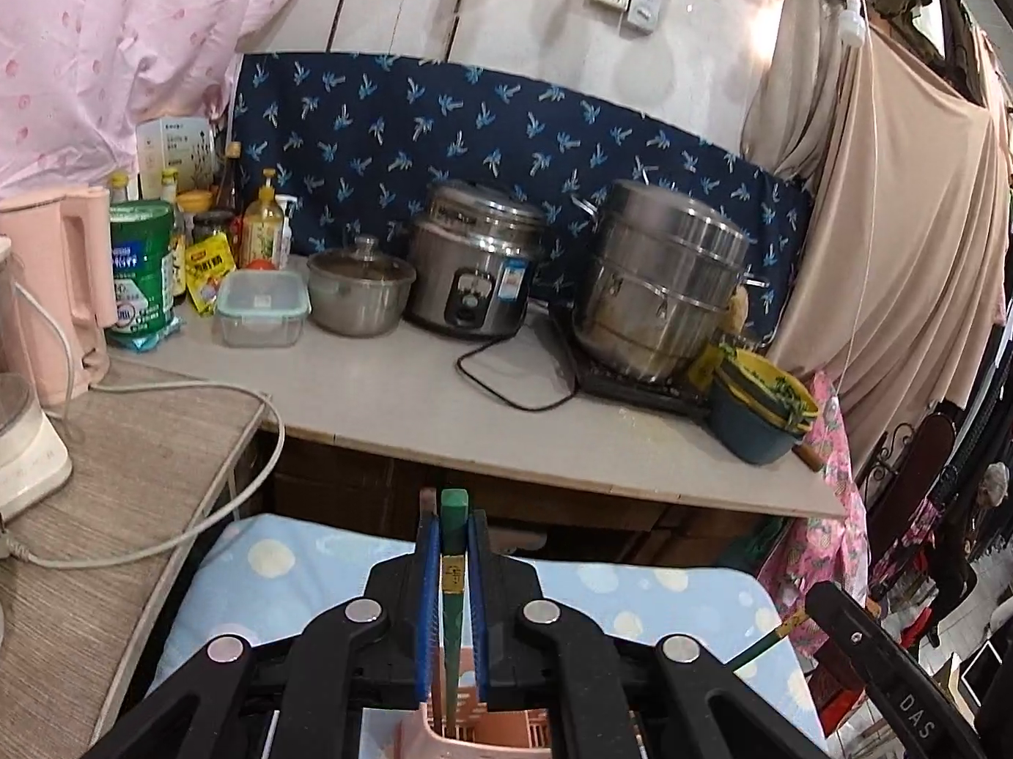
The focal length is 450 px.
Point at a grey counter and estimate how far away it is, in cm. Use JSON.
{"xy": [421, 407], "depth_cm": 61.2}
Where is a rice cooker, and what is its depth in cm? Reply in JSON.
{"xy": [473, 260], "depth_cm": 72.2}
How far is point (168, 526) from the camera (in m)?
0.32
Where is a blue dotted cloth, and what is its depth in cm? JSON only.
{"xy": [304, 560], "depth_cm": 40.9}
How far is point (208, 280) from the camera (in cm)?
71.1
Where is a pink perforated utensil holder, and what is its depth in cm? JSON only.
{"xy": [477, 754], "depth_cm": 18.5}
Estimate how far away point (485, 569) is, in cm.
9.4
